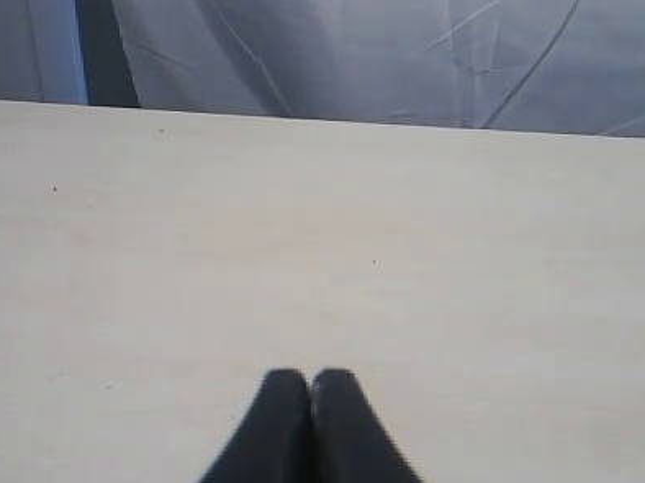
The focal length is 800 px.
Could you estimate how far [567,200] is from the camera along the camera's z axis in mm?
583

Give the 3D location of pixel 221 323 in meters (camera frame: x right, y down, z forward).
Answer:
(-0.056, 0.045, 0.445)

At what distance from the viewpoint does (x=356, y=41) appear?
2.678ft

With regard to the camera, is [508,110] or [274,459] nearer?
[274,459]

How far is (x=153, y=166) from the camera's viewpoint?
2.006 feet

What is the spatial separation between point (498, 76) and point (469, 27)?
0.059 metres

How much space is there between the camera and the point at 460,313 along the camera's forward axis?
46.0 cm

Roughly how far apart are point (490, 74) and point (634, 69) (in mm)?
136

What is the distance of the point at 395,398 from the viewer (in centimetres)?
39.9

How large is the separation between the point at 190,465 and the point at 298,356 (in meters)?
0.089

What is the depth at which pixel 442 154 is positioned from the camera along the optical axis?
0.645 metres

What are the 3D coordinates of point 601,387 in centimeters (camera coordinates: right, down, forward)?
(13.9, 7.2, 41.1)

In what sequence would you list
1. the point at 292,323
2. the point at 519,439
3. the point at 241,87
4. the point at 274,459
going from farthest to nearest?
the point at 241,87
the point at 292,323
the point at 519,439
the point at 274,459

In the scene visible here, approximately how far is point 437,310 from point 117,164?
0.284 meters

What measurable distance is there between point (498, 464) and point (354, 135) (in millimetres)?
363

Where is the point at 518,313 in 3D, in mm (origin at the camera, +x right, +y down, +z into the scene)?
(111, 41, 462)

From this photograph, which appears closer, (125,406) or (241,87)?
(125,406)

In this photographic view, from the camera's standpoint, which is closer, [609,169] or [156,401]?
[156,401]

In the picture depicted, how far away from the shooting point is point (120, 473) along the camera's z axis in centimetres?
35.2

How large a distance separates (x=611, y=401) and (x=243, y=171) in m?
0.316

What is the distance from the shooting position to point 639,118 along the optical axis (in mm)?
818

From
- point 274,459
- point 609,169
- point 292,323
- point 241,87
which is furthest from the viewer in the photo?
point 241,87

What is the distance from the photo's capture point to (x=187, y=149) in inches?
25.05
